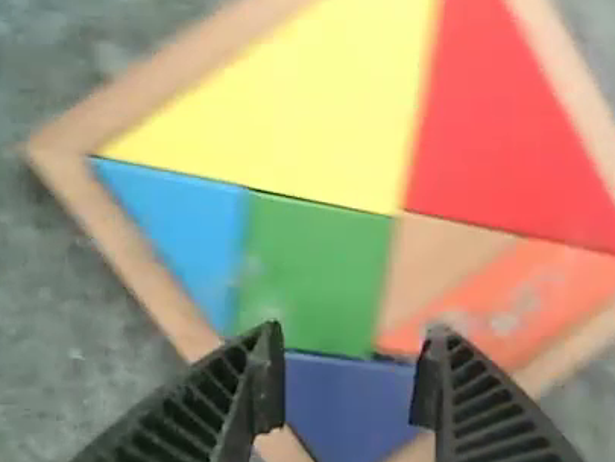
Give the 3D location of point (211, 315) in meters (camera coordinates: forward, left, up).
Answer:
(0.162, 0.023, -0.020)

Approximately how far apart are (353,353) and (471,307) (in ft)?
0.105

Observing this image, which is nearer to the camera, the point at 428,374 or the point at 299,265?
the point at 428,374

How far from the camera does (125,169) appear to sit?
154 millimetres

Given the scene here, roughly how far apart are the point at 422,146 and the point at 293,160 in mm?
31

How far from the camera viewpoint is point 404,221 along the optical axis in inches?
6.54

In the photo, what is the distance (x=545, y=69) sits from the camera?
0.546 ft

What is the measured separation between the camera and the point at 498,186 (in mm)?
167

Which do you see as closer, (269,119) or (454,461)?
(454,461)

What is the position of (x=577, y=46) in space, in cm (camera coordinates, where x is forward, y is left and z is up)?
(17.3, -6.9, 4.7)

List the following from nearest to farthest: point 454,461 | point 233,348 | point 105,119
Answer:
point 454,461 < point 233,348 < point 105,119

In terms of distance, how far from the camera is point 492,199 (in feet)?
0.547

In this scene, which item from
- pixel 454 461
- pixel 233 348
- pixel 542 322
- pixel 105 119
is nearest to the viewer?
pixel 454 461

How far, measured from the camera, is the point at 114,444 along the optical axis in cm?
9.4

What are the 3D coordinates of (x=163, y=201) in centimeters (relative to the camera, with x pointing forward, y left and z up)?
(15.6, 3.2, 0.7)

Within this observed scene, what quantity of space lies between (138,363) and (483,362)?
0.287ft

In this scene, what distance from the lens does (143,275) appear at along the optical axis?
0.159 meters

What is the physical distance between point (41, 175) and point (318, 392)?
0.081 m

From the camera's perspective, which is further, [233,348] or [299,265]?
[299,265]

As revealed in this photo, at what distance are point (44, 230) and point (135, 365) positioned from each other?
3.8 centimetres

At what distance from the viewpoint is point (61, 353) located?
0.533ft

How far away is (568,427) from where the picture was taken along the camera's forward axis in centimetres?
19.0

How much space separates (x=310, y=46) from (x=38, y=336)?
0.301ft
